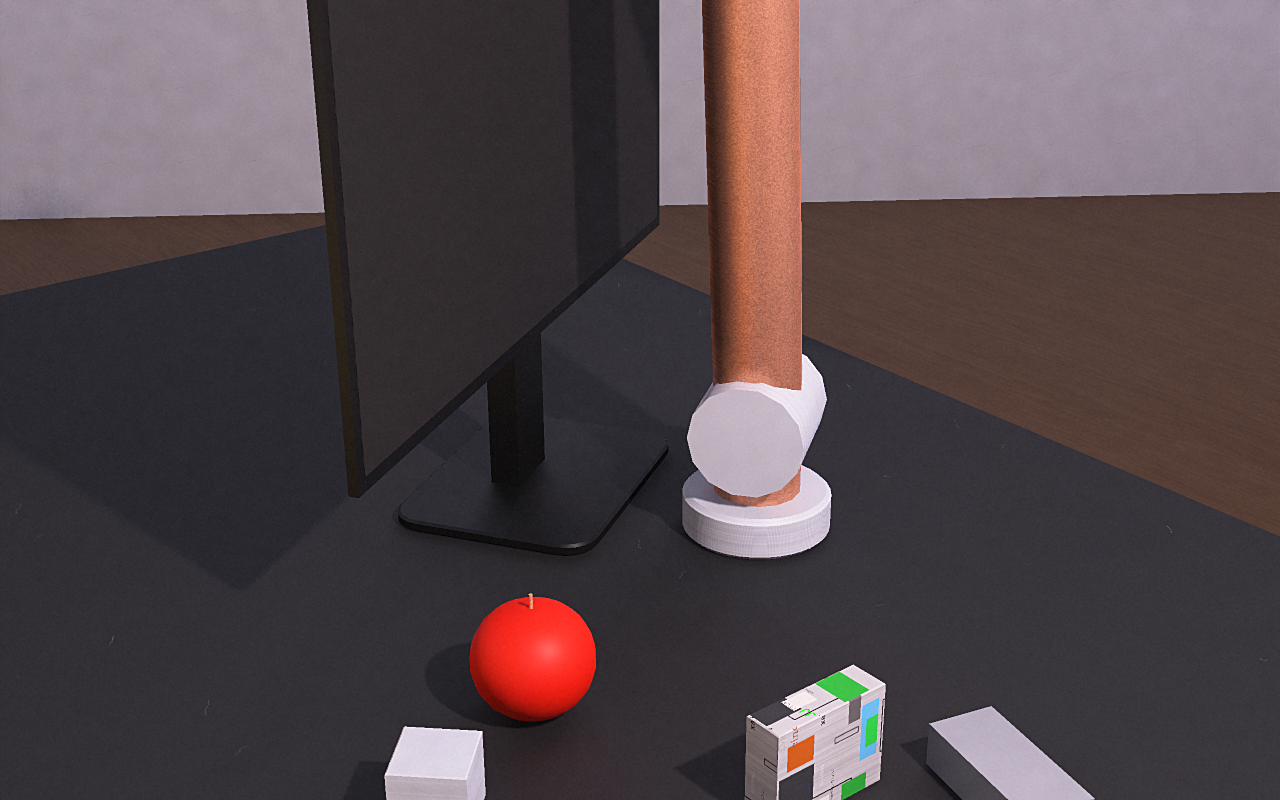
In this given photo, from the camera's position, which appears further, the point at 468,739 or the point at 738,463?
the point at 738,463

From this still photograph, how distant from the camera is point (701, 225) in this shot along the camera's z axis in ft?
13.32

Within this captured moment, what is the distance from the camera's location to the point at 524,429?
54.37 inches

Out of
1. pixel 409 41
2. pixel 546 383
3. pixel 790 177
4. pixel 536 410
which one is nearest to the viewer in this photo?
pixel 409 41

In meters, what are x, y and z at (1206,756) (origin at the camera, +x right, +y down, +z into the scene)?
(0.356, 0.224, 1.060)

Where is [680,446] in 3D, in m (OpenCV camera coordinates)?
(0.036, 0.041, 1.479)

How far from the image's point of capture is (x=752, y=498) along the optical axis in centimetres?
129.6

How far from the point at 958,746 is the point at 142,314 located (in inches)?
42.89

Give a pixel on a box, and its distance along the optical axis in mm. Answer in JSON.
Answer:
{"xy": [817, 740], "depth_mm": 985}

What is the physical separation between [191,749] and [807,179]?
3.30m

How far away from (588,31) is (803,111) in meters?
2.83

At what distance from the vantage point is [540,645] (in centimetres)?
106.1

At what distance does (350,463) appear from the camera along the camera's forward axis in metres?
1.09

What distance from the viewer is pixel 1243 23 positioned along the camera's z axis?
4.11 metres

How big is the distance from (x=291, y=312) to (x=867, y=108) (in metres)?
2.61

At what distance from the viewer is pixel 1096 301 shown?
357.2 centimetres

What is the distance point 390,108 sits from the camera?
1.07 meters

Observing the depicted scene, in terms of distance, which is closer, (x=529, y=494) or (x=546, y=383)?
(x=529, y=494)
